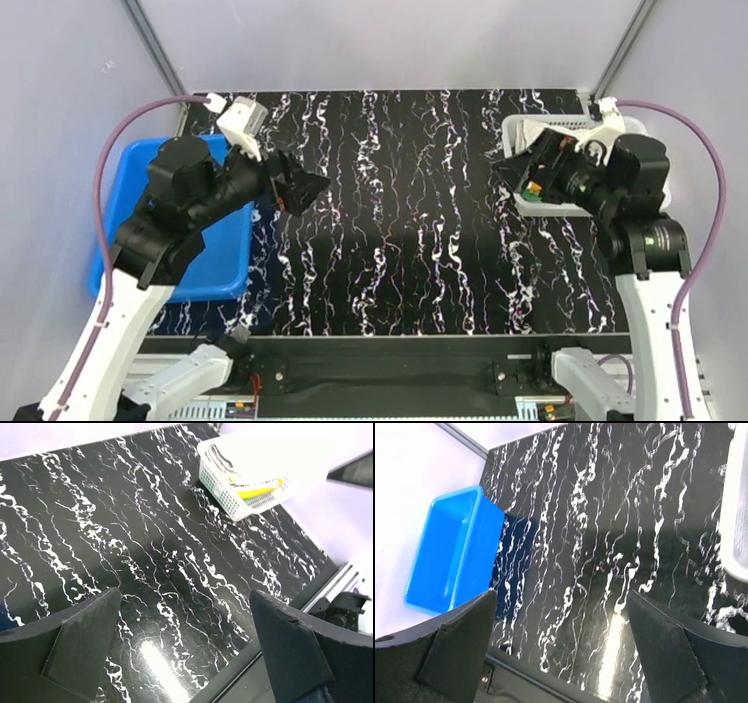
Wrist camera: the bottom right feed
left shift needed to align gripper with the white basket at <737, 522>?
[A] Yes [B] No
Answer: B
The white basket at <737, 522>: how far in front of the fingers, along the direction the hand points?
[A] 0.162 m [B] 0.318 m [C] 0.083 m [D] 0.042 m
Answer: A
